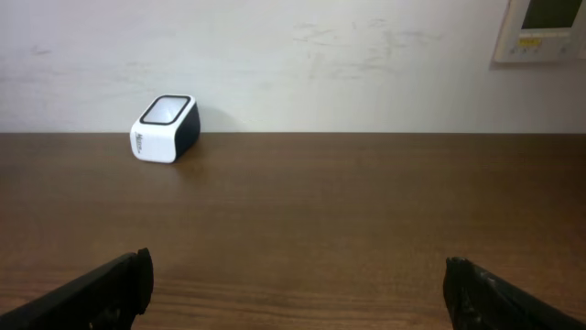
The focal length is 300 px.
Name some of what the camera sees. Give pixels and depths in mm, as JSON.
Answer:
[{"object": "wall panel", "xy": [545, 28], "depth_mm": 540}, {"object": "scanner", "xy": [165, 128], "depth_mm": 508}]

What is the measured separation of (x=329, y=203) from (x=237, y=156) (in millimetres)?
213

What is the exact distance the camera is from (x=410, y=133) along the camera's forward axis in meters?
0.615

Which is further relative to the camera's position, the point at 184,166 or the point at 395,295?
the point at 184,166

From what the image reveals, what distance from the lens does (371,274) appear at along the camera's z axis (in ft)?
1.002

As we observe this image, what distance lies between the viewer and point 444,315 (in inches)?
10.36

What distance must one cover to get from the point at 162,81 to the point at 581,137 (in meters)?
0.847

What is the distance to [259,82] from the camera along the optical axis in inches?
23.48

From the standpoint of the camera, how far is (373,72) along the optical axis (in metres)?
0.581

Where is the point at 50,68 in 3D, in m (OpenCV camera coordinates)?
(-0.493, -0.197, 0.605)

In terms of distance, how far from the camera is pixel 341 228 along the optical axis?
0.368 meters

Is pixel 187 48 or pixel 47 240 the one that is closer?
pixel 47 240

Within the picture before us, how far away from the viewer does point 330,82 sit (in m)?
0.591

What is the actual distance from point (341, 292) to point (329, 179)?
0.208 metres

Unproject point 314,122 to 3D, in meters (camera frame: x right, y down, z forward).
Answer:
(0.051, -0.088, 0.629)

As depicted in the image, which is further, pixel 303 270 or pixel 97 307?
pixel 303 270

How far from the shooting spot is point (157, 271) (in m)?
0.316

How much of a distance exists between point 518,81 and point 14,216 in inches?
34.68
